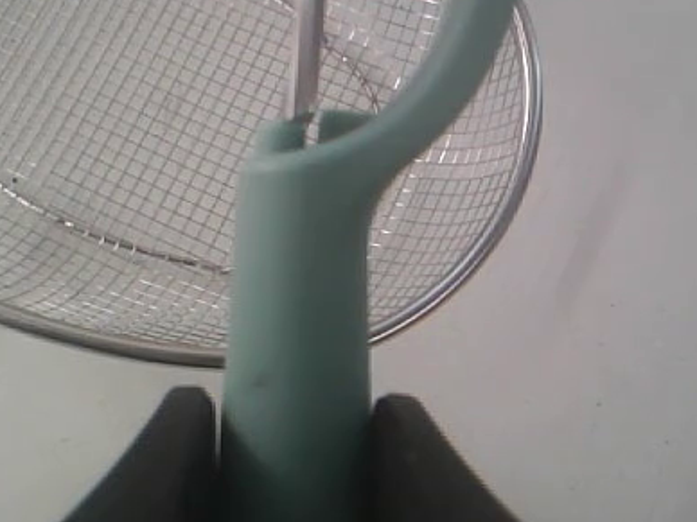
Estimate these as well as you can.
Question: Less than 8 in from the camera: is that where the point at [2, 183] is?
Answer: Nope.

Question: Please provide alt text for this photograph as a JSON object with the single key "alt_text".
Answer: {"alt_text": "A wire mesh basket with a teal handle between dark gripper fingers, above a pale surface."}

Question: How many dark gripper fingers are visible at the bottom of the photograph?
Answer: Two dark gripper fingers are visible.

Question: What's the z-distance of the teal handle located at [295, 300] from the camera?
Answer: Approximately 4.2 in.

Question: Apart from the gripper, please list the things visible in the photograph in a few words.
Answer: Wire mesh basket, teal handle, metal rod, pale surface

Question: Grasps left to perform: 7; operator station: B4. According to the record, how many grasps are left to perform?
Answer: There are 7 grasps left to perform.

